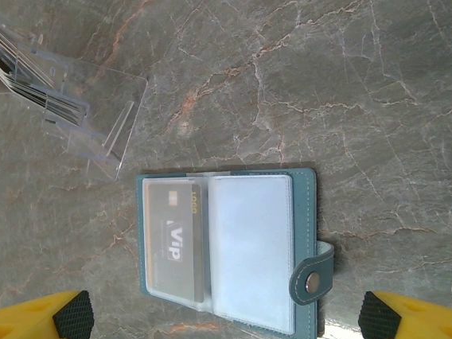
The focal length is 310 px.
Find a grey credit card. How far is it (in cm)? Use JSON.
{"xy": [174, 254], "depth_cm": 23.6}
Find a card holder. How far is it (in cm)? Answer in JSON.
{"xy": [254, 266], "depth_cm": 19.5}
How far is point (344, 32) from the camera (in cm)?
16.5
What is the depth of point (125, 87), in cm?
28.0
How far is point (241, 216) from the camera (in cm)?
20.0
